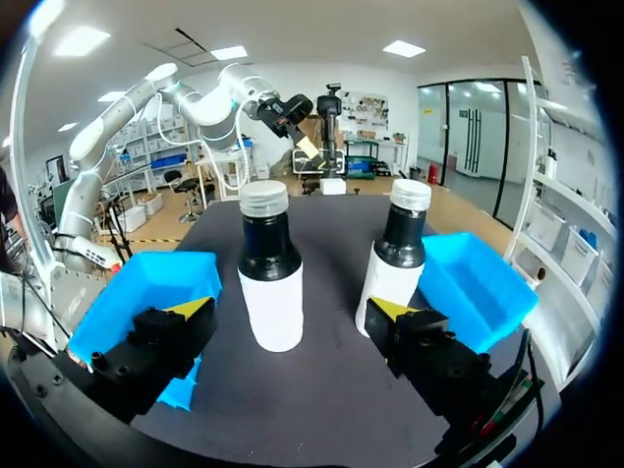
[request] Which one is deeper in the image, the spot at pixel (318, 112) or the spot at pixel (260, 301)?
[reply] The spot at pixel (318, 112).
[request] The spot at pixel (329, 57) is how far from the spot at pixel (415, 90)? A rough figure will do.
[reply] Roughly 2.3 m.
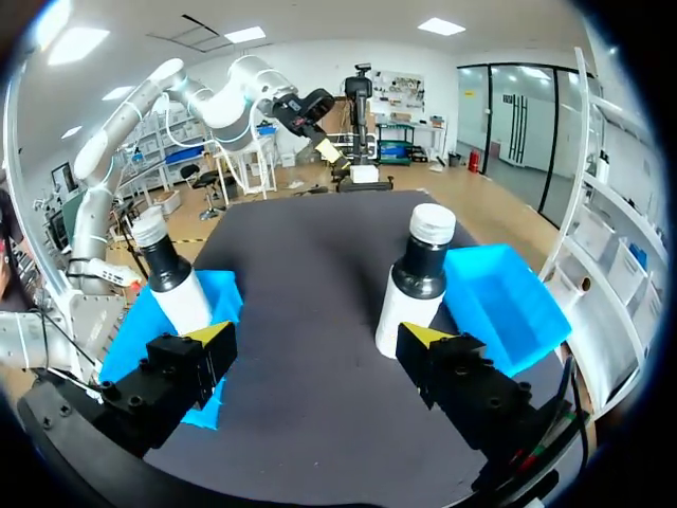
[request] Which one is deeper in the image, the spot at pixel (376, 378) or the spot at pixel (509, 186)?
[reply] The spot at pixel (509, 186).
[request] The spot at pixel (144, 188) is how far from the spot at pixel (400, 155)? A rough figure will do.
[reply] Roughly 4.7 m.
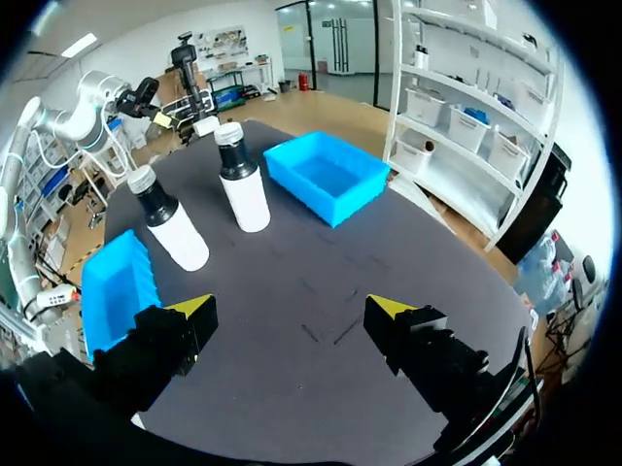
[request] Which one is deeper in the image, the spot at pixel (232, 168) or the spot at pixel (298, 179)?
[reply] The spot at pixel (298, 179).
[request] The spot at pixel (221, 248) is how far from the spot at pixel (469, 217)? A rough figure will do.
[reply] Roughly 1.6 m.
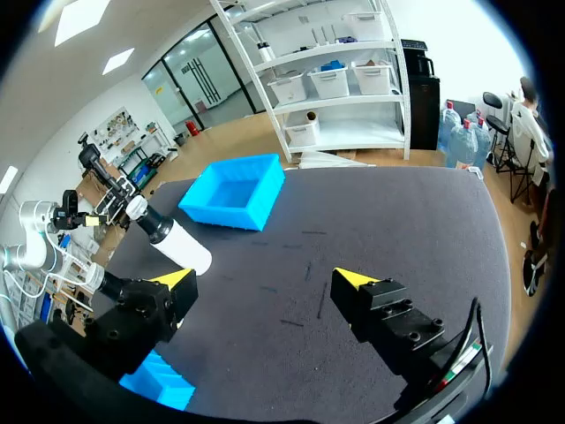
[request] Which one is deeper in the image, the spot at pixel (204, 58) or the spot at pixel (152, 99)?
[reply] The spot at pixel (152, 99).
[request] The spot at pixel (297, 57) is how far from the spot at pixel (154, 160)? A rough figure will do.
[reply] Roughly 4.0 m.
